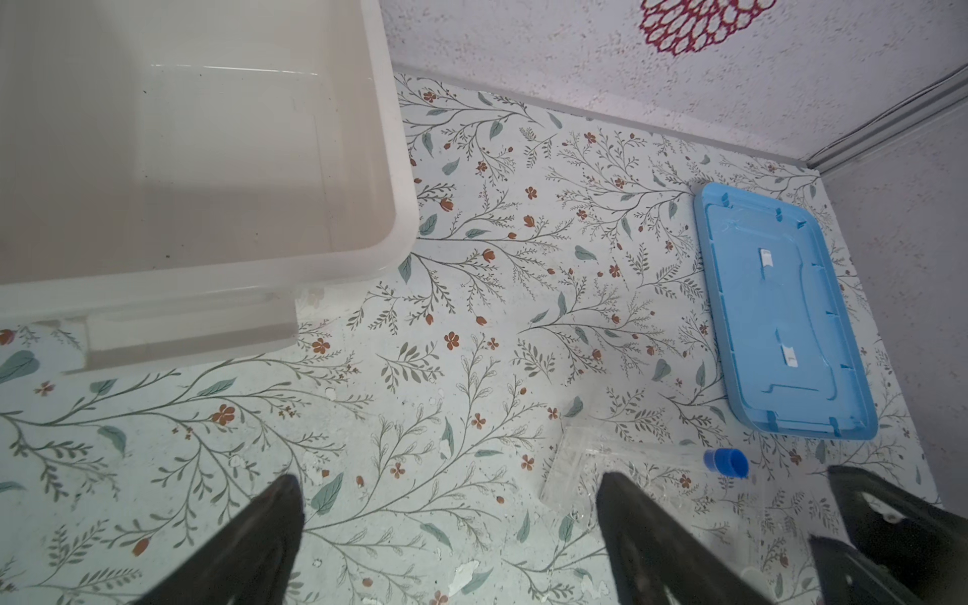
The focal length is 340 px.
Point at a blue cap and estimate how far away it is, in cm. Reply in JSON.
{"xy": [727, 461], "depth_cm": 20.6}
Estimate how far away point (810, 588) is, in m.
0.381
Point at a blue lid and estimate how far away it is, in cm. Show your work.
Pixel: (794, 379)
Endpoints: (754, 193), (809, 436)
Apparent size = sqrt((809 - 754)**2 + (436 - 193)**2) = 249 px
Actual size ~ 33.5 cm
Distance from the camera = focal length * actual size / apparent size = 340 * 33.5 / 249 = 45.7 cm
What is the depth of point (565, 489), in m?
0.340
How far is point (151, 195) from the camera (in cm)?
31.8
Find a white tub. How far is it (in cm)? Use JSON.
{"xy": [206, 179], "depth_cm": 33.5}
